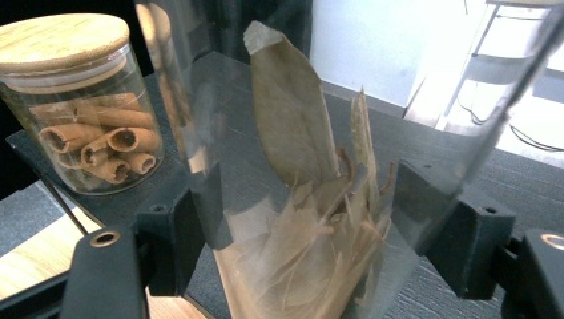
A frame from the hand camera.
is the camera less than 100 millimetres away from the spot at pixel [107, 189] no
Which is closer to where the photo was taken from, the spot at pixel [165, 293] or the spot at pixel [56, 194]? the spot at pixel [165, 293]
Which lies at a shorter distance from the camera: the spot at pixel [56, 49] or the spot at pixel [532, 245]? the spot at pixel [532, 245]
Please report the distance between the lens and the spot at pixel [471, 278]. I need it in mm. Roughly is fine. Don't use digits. seventy-two millimetres
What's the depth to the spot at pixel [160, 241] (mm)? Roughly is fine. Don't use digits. seventy millimetres
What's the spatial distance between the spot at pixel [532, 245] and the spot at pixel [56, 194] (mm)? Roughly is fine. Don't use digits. two hundred ninety-four millimetres
